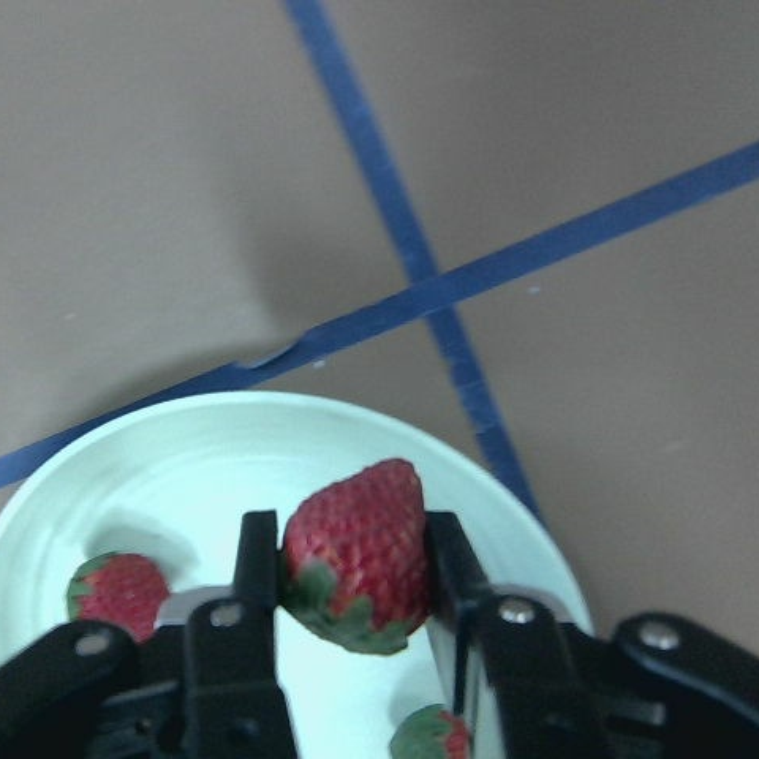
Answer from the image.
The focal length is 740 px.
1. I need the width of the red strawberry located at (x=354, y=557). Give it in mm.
approximately 26 millimeters
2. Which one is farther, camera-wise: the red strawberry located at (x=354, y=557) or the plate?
the plate
